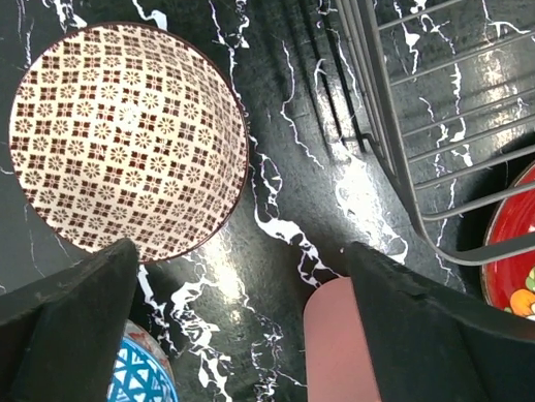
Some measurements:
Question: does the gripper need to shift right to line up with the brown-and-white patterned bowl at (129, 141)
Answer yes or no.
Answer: No

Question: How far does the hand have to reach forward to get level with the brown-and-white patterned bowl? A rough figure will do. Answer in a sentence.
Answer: The remaining forward travel before the fingers are even with the brown-and-white patterned bowl is 98 millimeters.

